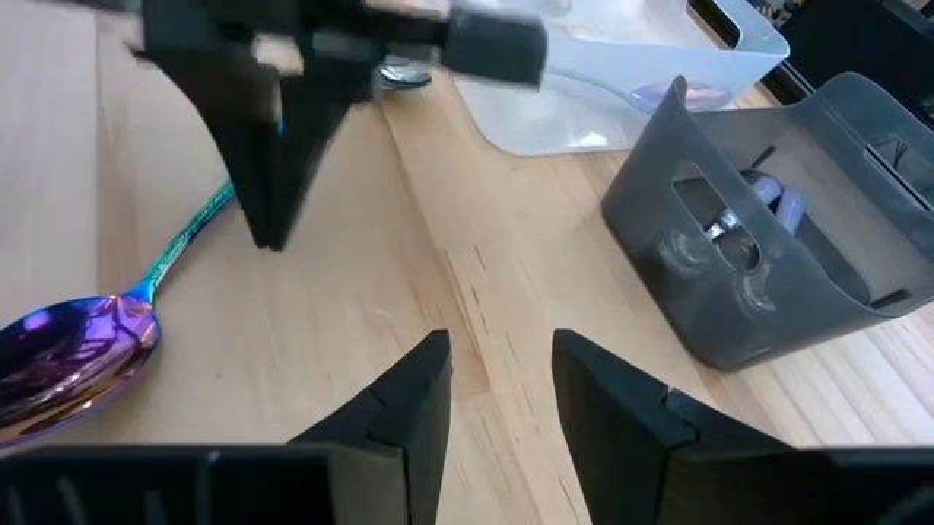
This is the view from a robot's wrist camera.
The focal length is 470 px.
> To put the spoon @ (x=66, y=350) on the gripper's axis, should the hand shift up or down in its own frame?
Down
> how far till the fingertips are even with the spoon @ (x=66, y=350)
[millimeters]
35 mm
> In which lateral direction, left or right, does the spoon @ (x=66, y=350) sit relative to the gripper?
Left
